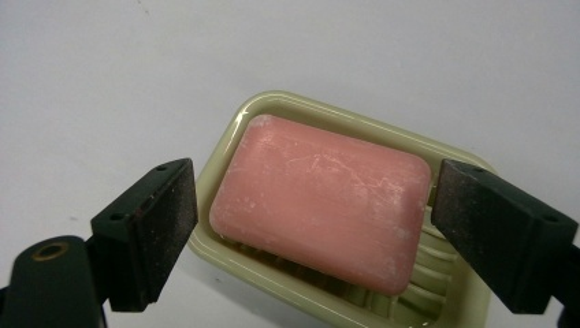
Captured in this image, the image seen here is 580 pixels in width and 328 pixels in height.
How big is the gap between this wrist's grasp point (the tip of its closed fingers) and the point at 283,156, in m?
0.015

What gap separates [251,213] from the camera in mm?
109

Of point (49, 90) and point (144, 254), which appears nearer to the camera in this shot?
point (144, 254)

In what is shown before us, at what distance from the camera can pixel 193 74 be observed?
194 millimetres

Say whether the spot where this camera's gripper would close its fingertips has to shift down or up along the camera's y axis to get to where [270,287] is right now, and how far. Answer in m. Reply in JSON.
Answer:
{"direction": "down", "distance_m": 0.040}

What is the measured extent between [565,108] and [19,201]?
1.022ft

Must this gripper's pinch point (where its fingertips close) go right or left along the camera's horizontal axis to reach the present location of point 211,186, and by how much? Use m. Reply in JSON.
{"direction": "left", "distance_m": 0.043}

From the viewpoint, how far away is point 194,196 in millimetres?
108

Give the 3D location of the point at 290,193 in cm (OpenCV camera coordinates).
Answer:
(0.0, 1.1, 11.1)

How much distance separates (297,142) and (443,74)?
11.7cm

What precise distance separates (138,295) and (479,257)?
85 mm

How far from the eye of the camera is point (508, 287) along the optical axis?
2.68 inches

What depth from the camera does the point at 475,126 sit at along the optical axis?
16.4cm

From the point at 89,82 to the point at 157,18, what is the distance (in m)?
0.067

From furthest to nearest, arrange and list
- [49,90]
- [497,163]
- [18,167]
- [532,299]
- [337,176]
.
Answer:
[49,90], [18,167], [497,163], [337,176], [532,299]

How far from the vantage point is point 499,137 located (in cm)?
16.0

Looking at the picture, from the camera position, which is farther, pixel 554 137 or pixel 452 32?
pixel 452 32

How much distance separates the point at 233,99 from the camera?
18.4 cm

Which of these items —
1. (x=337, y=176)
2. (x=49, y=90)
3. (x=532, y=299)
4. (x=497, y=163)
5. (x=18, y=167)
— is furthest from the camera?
(x=49, y=90)

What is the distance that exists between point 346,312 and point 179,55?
18.4cm

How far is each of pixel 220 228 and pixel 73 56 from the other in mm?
188

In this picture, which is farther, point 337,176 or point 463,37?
point 463,37

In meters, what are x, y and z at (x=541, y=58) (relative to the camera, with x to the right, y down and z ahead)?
(0.150, -0.063, 0.177)

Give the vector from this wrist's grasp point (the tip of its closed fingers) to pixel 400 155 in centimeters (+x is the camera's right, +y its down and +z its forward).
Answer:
(3.4, -1.0, 0.3)

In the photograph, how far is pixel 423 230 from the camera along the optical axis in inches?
5.07

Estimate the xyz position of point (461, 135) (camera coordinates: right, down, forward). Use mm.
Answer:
(94, -15, 162)

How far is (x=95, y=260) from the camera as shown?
0.207 ft
